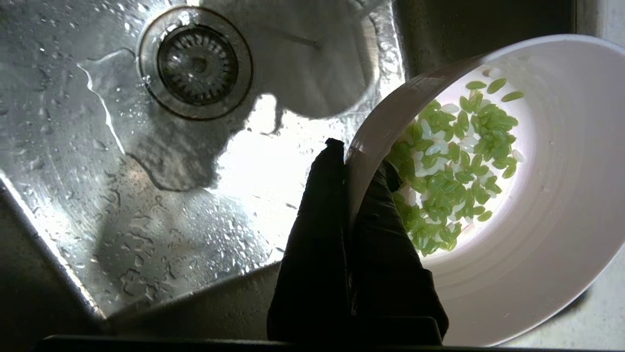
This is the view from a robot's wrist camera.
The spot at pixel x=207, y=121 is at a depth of 36.6 cm.
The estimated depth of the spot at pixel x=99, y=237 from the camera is 37.9 cm.
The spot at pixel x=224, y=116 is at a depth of 36.9 cm.
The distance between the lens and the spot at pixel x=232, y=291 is 44.1 cm.
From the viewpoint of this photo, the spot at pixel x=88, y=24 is 30.6 cm away.
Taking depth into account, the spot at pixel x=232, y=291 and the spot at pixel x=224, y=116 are 24.0 cm apart.
